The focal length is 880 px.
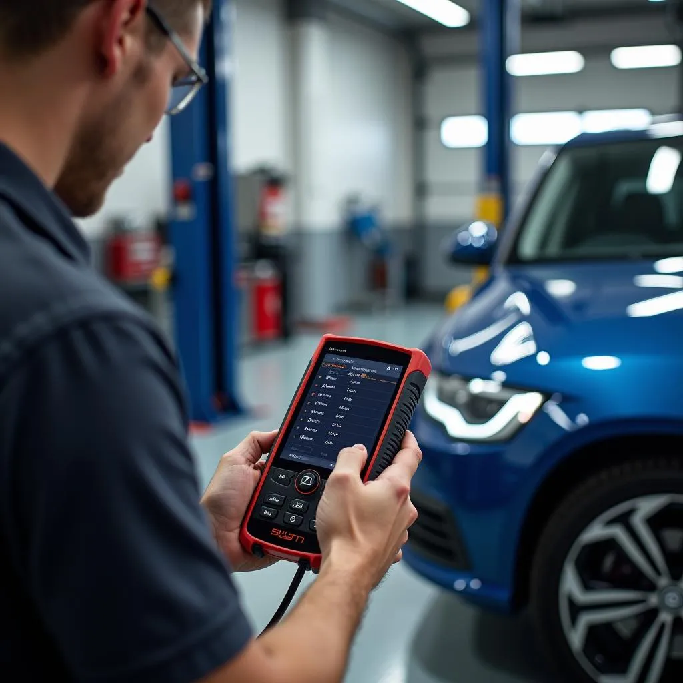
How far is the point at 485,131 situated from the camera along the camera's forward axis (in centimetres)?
598

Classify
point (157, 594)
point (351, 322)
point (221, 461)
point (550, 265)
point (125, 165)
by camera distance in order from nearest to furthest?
point (157, 594) → point (125, 165) → point (221, 461) → point (550, 265) → point (351, 322)

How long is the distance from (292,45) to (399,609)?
8447 millimetres

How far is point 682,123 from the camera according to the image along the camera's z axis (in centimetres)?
299

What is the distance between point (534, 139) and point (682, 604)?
10.8m

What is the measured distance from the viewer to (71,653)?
23.6 inches

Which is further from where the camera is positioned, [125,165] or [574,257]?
[574,257]

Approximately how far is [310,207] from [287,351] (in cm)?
270

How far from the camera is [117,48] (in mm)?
702

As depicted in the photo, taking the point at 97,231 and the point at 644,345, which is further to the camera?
the point at 97,231

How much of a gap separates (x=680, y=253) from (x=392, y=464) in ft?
6.50

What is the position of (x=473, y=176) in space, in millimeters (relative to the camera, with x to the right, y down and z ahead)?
(1888, -2355, 12586)

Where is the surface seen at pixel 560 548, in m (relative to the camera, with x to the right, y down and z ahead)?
(0.52, 0.49, 2.09)

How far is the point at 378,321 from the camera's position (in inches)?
405

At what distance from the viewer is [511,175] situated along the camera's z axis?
20.6 feet

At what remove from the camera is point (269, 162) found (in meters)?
9.84

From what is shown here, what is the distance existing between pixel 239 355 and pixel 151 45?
23.8 feet

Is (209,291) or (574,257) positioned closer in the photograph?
(574,257)

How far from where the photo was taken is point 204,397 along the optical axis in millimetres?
5227

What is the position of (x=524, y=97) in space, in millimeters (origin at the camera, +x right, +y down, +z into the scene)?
(2513, -3355, 12109)

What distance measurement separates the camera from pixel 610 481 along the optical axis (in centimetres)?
205

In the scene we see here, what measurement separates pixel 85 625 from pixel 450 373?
5.83ft

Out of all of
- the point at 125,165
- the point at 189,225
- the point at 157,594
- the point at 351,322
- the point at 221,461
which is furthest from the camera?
the point at 351,322
